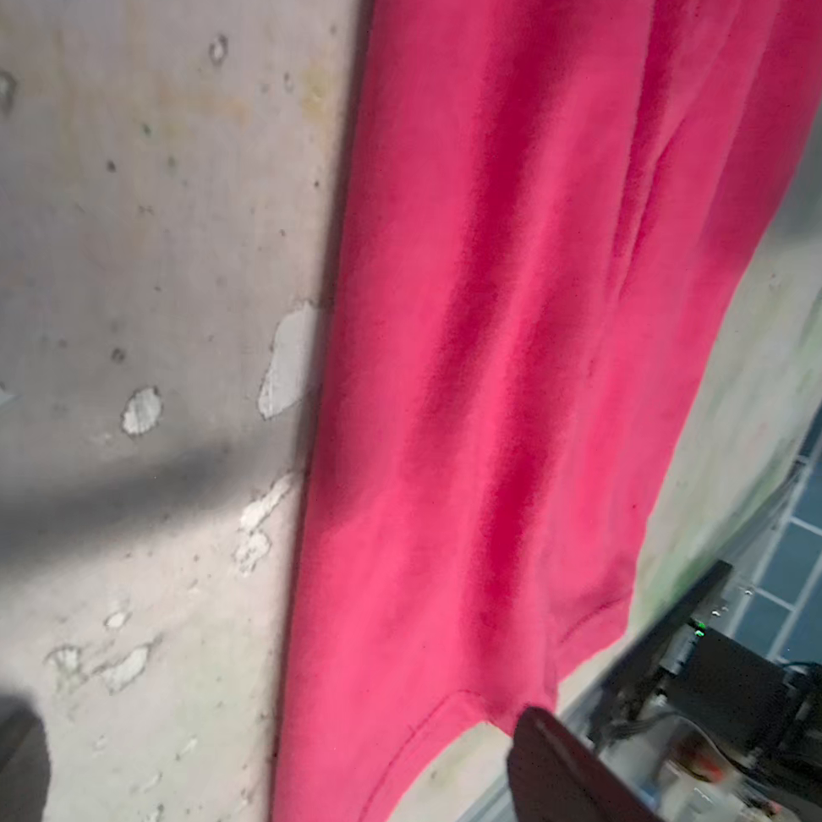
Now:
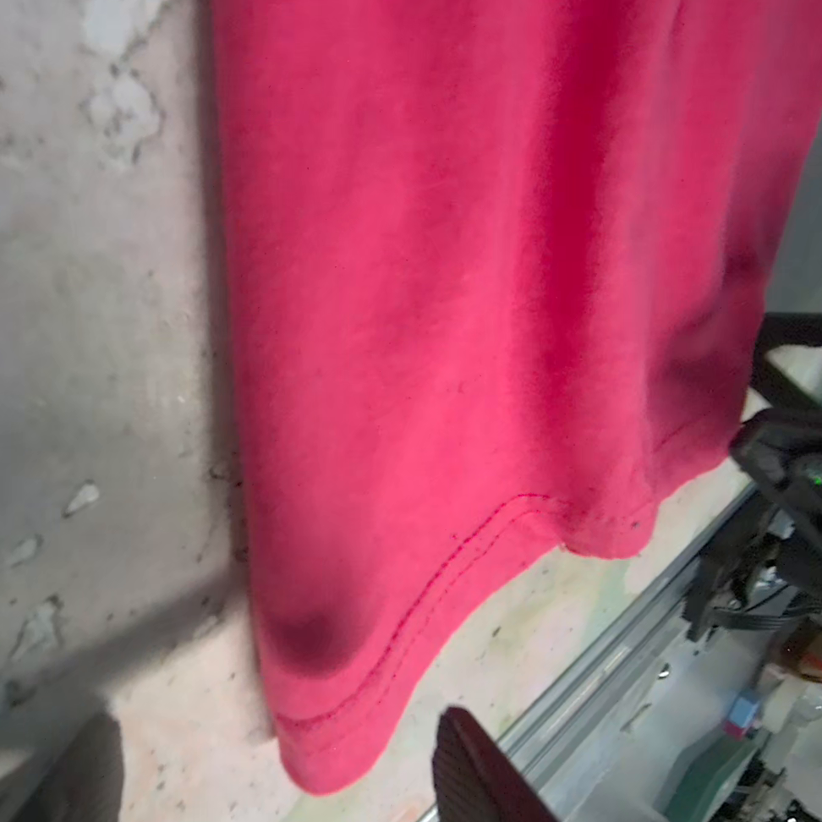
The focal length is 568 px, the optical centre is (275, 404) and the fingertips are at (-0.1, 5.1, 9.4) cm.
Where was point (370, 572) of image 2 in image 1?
[353, 770]
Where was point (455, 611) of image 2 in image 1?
[406, 778]
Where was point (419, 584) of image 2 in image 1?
[383, 766]
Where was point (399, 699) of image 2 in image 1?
out of view
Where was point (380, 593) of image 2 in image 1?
[358, 781]
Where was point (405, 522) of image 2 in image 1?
[378, 729]
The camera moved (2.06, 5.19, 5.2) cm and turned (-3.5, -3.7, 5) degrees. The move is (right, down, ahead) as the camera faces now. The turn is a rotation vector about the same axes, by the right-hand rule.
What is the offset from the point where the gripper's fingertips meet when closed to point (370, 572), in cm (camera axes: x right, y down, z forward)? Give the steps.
Match in image 1: (353, 770)
Lens distortion: small, but non-square pixels can throw off triangulation
Estimated depth ≈ 10.7 cm
Right of the camera ≈ 1.8 cm
Down from the camera ≈ 3.0 cm
Offset = (right, down, depth) - fingertips = (1.8, 3.0, 10.7) - (-0.1, 5.1, 9.4) = (1.9, -2.1, 1.3) cm
Between the fingers? no
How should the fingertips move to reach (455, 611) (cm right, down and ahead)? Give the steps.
Match in image 1: (406, 778)
Lens distortion: small, but non-square pixels can throw off triangulation
Estimated depth ≈ 13.5 cm
Right of the camera ≈ 4.3 cm
Down from the camera ≈ 4.6 cm
Offset = (right, down, depth) - fingertips = (4.3, 4.6, 13.5) - (-0.1, 5.1, 9.4) = (4.4, -0.5, 4.1) cm
Between the fingers? no
